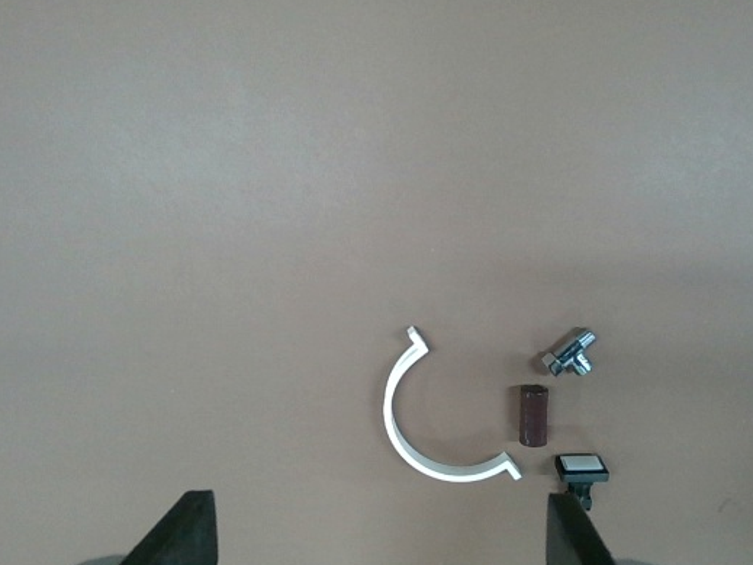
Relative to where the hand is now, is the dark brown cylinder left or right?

Right.

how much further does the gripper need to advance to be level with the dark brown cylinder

41.6 cm.

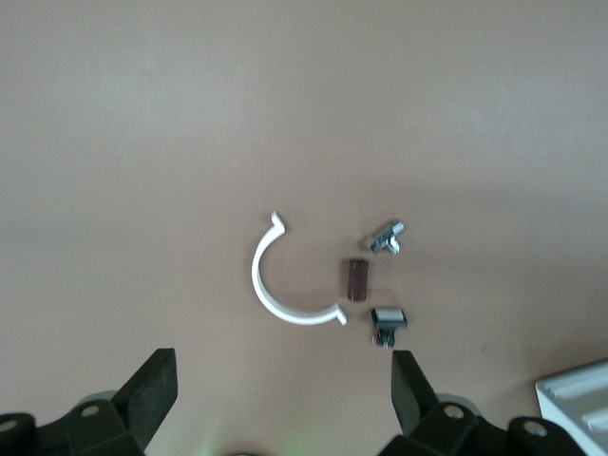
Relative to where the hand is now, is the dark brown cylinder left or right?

Right.

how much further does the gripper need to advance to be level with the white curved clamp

39.3 cm.

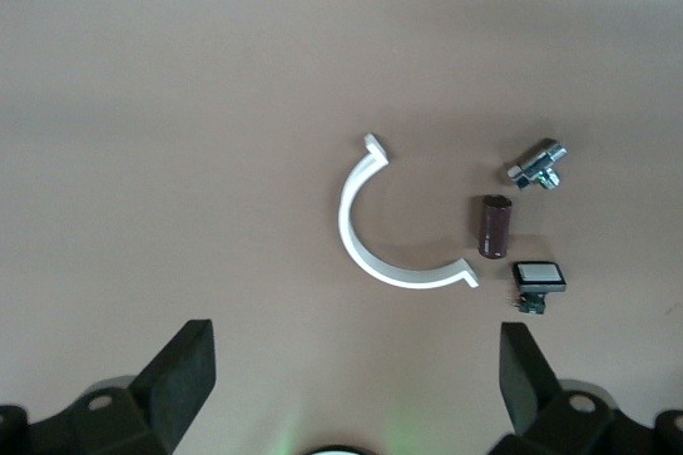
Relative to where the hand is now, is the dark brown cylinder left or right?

Right.

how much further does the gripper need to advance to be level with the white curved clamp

35.0 cm.

